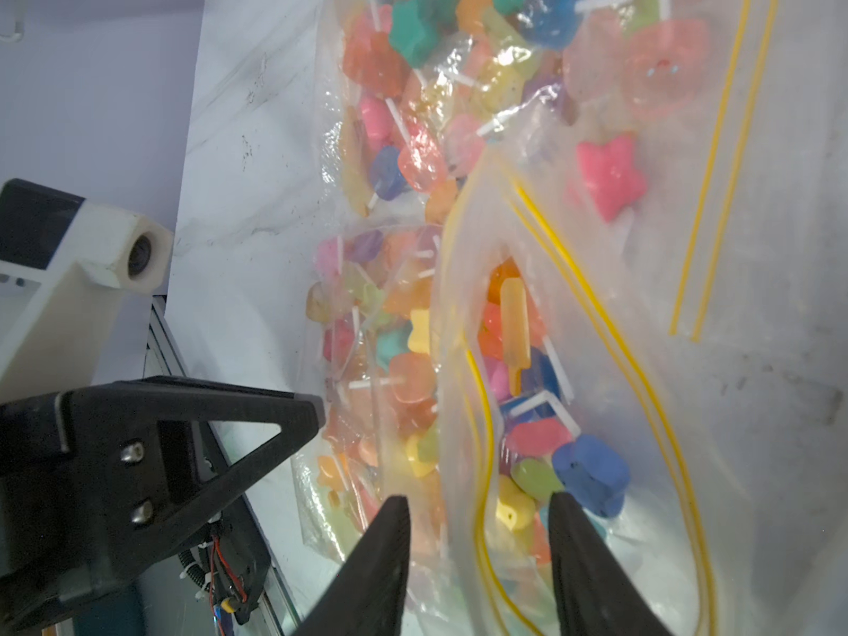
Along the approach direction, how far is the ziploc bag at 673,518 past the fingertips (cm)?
Approx. 0.7cm.
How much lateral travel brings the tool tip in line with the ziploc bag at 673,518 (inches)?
2.3in to the right to line up with the ziploc bag at 673,518.
